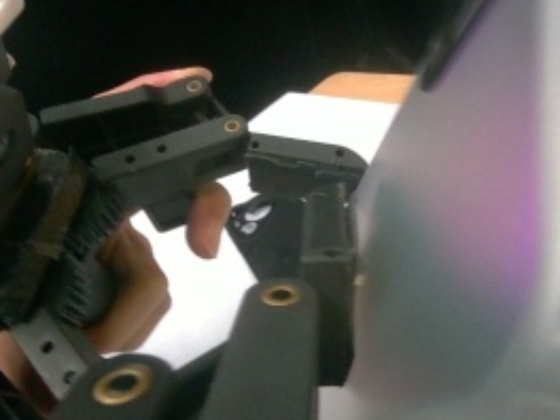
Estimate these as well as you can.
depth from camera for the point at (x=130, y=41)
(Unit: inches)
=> 43.7
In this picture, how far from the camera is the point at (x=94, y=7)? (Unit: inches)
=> 40.9
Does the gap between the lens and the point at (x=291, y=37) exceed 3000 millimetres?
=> no
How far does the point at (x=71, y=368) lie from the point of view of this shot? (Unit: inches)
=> 4.7
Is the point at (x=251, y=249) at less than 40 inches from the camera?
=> yes
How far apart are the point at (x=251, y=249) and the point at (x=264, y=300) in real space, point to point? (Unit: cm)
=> 35.6
